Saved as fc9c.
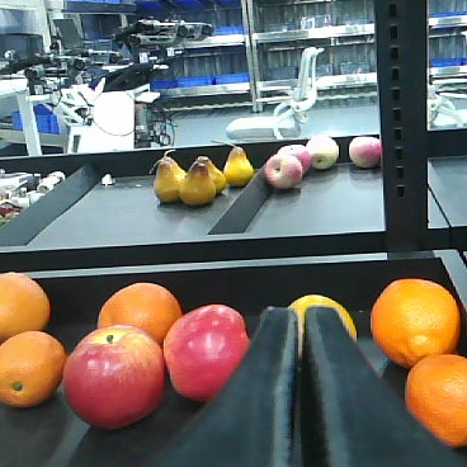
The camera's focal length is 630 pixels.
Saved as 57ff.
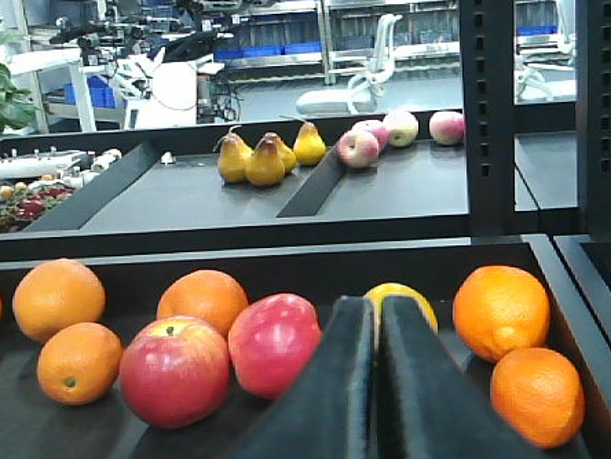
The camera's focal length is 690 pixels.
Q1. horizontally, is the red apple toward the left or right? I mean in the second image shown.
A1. left

